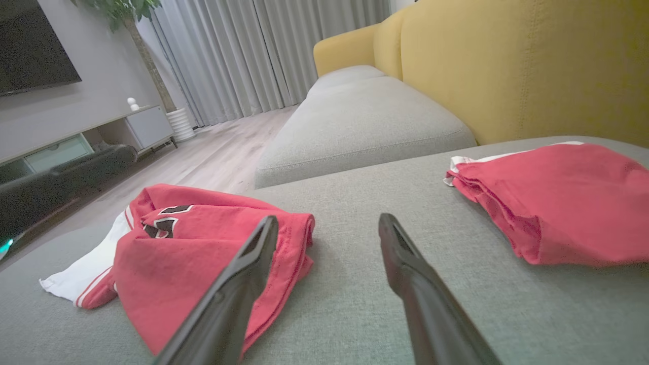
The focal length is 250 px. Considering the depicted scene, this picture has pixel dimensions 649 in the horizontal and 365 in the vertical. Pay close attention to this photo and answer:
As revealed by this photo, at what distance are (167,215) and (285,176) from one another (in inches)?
15.47

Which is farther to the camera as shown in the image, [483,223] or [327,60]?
[327,60]

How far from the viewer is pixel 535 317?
14.9 centimetres

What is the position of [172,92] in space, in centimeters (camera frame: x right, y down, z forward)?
(-195.4, -142.6, 316.2)

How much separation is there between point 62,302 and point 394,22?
1783mm

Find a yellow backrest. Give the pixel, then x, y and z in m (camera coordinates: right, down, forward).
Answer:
(506, 66), at (0.347, -0.261, 0.463)

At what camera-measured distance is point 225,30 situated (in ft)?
10.30

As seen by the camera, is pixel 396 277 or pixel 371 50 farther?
pixel 371 50

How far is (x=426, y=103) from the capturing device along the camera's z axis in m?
0.73

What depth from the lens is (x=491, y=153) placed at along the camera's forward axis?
1.194 ft

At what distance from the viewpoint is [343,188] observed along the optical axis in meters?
0.34

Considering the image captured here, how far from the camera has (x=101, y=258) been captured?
31.9 cm

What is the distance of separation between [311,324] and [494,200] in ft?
0.57

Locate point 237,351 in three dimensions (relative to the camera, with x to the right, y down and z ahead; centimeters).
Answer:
(-2.4, 4.0, 6.7)

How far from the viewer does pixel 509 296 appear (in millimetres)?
164

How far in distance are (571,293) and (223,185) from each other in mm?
1577

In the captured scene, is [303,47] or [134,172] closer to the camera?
[134,172]

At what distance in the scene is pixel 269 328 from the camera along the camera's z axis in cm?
18.2
